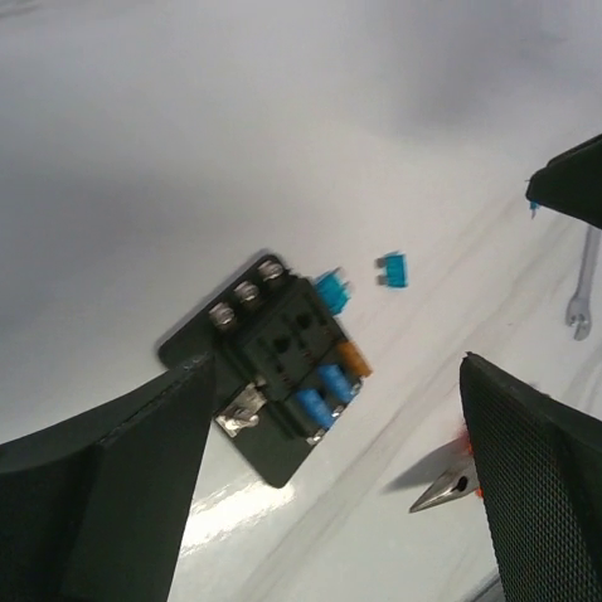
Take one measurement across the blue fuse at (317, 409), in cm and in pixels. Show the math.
Actual size: about 1.9 cm
Endpoints: (303, 390), (330, 427)
Size in pixels = sqrt((330 - 303)^2 + (427 - 390)^2) = 46 px
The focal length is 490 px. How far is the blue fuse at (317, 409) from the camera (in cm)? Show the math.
Distance from the camera = focal length * actual size / size in pixels = 490 * 1.9 / 46 = 20.2 cm
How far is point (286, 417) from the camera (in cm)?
20.6
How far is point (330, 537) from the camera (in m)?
0.237
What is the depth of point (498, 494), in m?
0.113
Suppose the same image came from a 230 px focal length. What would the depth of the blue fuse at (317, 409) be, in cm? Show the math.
Distance from the camera = focal length * actual size / size in pixels = 230 * 1.9 / 46 = 9.5 cm
